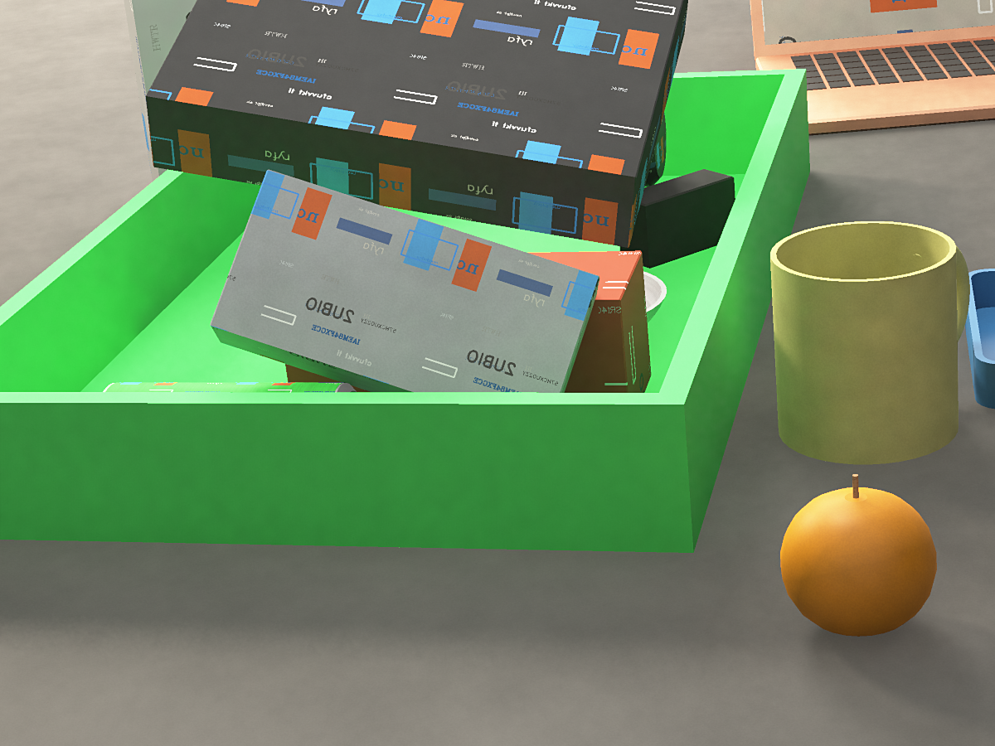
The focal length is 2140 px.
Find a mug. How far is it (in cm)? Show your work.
Pixel: (867, 340)
Endpoints: (774, 347), (960, 338)
Size in the image = sqrt((960 - 774)**2 + (347 - 338)**2) = 186 px
Actual size ~ 9.2 cm
Depth = focal length * actual size / size in the image = 2140 * 9.2 / 186 = 105.8 cm
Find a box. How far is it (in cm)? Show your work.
Pixel: (397, 298)
Endpoints: (236, 253), (574, 362)
Size in the image = sqrt((574 - 236)**2 + (362 - 253)**2) = 355 px
Actual size ~ 17.7 cm
Depth = focal length * actual size / size in the image = 2140 * 17.7 / 355 = 106.7 cm
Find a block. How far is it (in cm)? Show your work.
Pixel: (681, 216)
Endpoints: (666, 181), (690, 253)
Size in the image = sqrt((690 - 666)**2 + (253 - 181)**2) = 76 px
Actual size ~ 4.9 cm
Depth = focal length * actual size / size in the image = 2140 * 4.9 / 76 = 138.0 cm
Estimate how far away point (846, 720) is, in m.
0.849
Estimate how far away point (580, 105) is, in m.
1.272
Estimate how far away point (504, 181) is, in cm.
125.2
